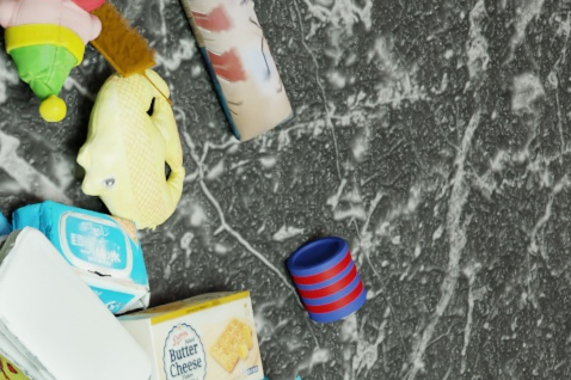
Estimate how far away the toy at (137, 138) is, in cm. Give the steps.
Edge pixels: (149, 67), (148, 229)
Physical size across the view ≈ 16.6 cm
Apparent size = √((149 - 148)² + (229 - 67)²) = 162 px
Focal length ≈ 1100 px
Depth = focal length · physical size / apparent size = 1100 · 16.6 / 162 = 112.7 cm
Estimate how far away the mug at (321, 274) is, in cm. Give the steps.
Edge pixels: (310, 240), (344, 318)
Physical size across the view ≈ 10.3 cm
Apparent size = √((344 - 310)² + (318 - 240)²) = 85 px
Depth = focal length · physical size / apparent size = 1100 · 10.3 / 85 = 133.3 cm
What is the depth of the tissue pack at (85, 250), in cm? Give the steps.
Edge pixels: (24, 205), (145, 307)
Physical size across the view ≈ 15.6 cm
Apparent size = √((145 - 24)² + (307 - 205)²) = 158 px
Depth = focal length · physical size / apparent size = 1100 · 15.6 / 158 = 108.6 cm
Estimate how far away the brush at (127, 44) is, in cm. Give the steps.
Edge pixels: (96, 10), (151, 69)
Physical size across the view ≈ 8.1 cm
Apparent size = √((151 - 96)² + (69 - 10)²) = 81 px
Depth = focal length · physical size / apparent size = 1100 · 8.1 / 81 = 110.0 cm
